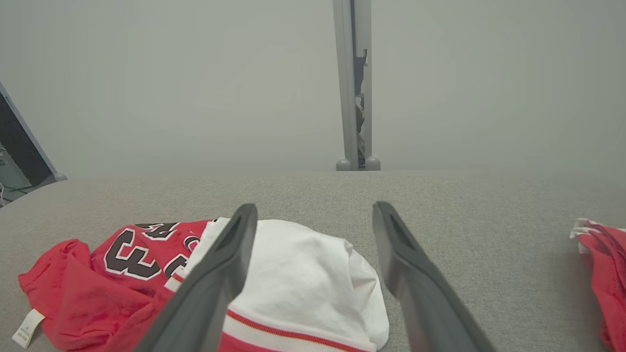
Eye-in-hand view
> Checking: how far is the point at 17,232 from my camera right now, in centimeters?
41.5 cm
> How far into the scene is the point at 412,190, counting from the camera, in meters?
0.391 m
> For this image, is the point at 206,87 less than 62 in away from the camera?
Yes
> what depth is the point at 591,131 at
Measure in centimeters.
62.4 cm
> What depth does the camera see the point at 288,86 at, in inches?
27.2 in
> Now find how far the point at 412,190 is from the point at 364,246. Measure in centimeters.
13.2 cm
